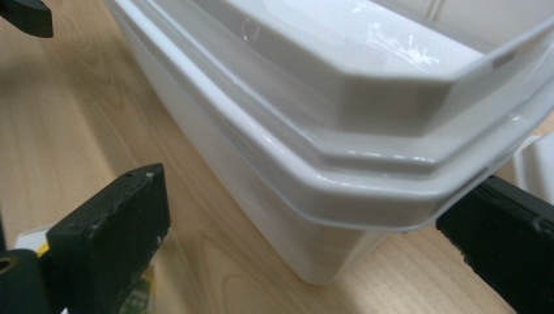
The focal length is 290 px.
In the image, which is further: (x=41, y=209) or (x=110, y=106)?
(x=110, y=106)

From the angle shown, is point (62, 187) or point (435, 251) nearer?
point (435, 251)

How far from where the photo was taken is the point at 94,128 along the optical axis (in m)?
0.230

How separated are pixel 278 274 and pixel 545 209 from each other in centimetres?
12.6

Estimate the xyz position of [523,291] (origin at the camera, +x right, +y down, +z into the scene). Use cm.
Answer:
(5.4, 3.0, 6.2)

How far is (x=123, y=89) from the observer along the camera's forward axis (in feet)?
0.847

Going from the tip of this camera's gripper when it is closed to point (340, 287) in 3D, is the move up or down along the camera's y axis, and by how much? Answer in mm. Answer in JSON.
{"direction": "down", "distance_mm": 64}

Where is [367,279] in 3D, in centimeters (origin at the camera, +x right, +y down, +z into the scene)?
(5.0, 6.7, 15.5)

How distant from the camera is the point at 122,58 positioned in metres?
0.287

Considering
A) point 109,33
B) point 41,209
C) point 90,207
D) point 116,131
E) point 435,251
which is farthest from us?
point 109,33

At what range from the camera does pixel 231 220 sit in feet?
0.586

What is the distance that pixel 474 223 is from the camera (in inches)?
2.83

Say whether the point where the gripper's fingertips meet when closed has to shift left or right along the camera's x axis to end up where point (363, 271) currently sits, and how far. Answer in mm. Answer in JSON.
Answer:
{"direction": "right", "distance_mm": 40}

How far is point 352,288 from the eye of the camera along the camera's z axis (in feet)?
0.502

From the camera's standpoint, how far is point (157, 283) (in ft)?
0.523

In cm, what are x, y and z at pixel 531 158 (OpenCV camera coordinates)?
(15.3, 0.1, 16.9)

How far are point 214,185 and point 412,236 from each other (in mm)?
128

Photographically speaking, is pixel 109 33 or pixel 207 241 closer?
pixel 207 241

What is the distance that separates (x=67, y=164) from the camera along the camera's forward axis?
210 millimetres

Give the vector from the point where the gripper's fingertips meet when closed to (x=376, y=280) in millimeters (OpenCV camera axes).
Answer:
(46, 61, 42)

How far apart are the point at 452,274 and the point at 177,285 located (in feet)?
0.500

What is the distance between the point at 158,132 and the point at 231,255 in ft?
0.387

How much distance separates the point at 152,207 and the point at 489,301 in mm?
172

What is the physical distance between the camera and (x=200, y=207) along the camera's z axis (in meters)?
0.185

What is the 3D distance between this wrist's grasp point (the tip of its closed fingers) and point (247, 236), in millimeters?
77

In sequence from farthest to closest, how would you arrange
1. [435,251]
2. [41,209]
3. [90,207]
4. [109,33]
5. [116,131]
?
[109,33] > [116,131] > [41,209] > [435,251] > [90,207]
